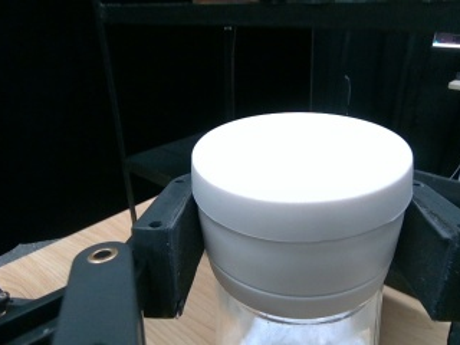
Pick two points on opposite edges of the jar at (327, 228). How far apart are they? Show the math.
Actual span ≈ 4.7 cm
Edges: (201, 228), (400, 228)
Span in the image = 400 - 201 = 199 px
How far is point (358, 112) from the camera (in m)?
2.132
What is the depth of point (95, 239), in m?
0.392
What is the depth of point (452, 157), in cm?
176.8
